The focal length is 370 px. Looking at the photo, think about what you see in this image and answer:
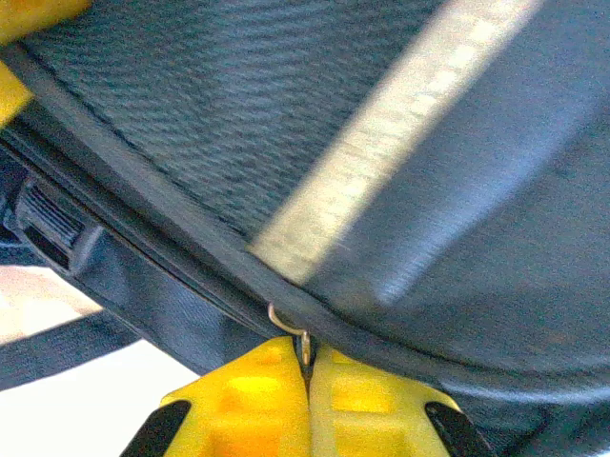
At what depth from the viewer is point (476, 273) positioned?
70 millimetres

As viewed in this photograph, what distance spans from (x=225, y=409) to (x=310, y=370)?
2.0cm

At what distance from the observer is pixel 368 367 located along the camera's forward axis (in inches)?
2.98

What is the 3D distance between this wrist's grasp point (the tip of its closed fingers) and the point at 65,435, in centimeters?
18.4

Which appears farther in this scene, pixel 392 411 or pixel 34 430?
pixel 34 430

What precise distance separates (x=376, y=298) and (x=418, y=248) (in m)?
0.012

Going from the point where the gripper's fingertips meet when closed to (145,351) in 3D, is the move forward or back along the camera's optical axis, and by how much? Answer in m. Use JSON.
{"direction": "forward", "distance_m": 0.102}

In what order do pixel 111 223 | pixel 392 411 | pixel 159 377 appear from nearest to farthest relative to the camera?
pixel 392 411, pixel 111 223, pixel 159 377

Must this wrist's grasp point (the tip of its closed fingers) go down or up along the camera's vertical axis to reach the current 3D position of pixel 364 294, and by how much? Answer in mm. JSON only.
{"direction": "up", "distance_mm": 22}

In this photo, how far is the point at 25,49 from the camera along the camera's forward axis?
0.244 feet

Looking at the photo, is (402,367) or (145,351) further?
(145,351)

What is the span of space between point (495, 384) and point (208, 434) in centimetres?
5.0

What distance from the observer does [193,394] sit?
66 mm

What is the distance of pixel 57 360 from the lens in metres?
0.198

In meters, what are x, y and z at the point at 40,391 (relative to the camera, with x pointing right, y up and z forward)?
(-0.142, -0.090, 0.201)

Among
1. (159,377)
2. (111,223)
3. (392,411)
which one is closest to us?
(392,411)

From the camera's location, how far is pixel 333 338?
0.071 m

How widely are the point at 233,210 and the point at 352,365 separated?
4.0cm

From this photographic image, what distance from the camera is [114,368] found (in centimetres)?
19.8

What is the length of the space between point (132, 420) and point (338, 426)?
7.19 inches

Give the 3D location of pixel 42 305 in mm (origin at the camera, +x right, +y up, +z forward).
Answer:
(-140, -42, 199)

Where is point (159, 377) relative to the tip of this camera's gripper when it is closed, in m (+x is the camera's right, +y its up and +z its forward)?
(-0.077, -0.045, 0.102)

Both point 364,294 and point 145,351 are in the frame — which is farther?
point 145,351

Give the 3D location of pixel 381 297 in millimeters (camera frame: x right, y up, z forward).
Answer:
(15, -13, 68)

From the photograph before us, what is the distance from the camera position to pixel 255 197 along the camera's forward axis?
71 mm

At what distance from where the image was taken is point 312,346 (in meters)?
0.084

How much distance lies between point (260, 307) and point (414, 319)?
39 mm
